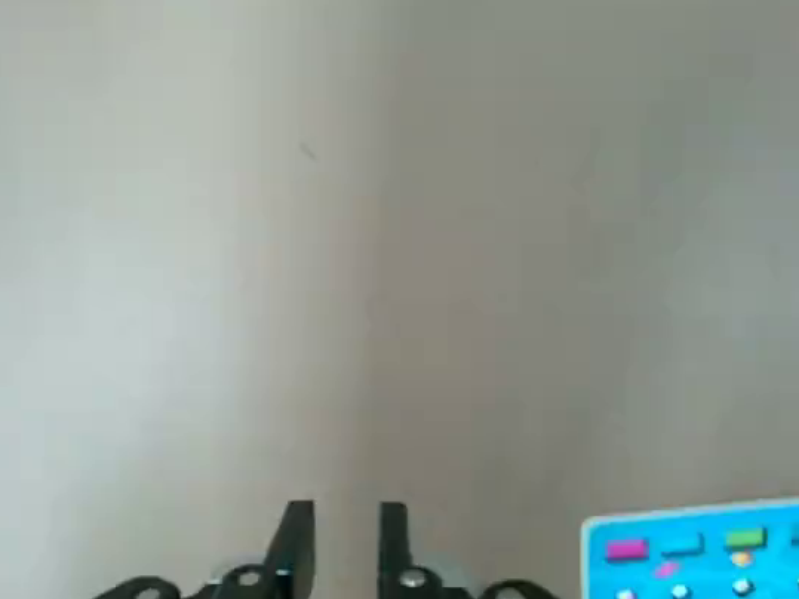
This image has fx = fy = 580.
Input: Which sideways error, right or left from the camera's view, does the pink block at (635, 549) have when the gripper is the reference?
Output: right
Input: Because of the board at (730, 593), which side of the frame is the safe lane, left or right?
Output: left
